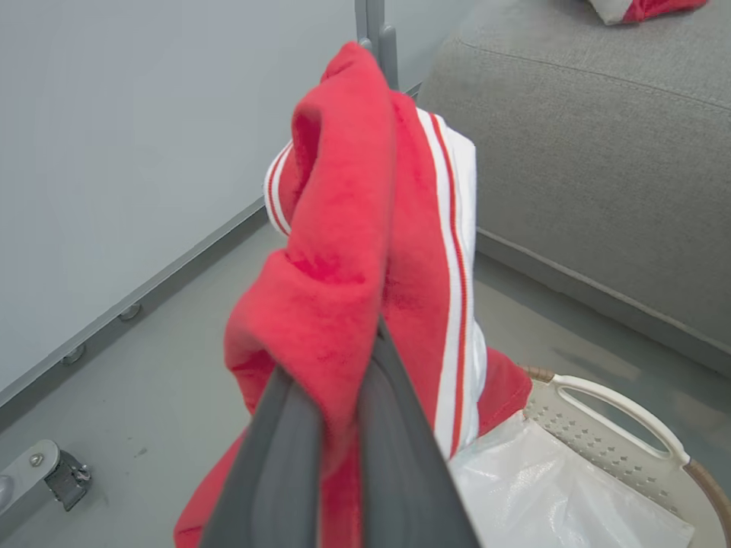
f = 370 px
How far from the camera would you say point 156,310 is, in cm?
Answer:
Roughly 58.6 centimetres from the viewpoint.
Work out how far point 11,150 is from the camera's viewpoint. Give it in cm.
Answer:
Estimated at 31.9 centimetres.
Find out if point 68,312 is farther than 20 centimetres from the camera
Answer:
Yes
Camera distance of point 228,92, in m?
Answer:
0.481 metres, roughly.
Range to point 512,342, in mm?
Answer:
Point 512,342 sits about 542 millimetres away.
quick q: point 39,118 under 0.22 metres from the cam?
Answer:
No
